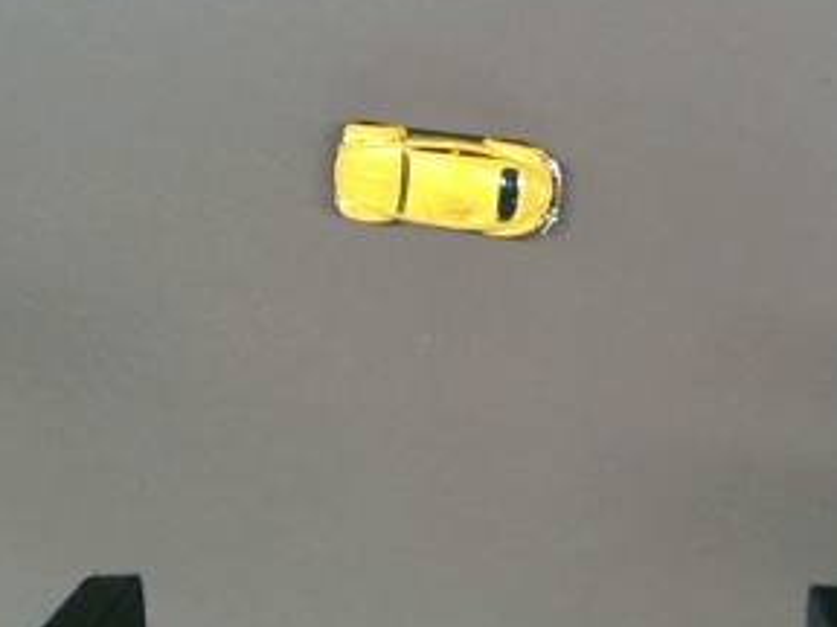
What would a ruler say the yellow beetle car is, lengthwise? about 4 inches
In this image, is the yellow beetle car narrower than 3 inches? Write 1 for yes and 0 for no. 1
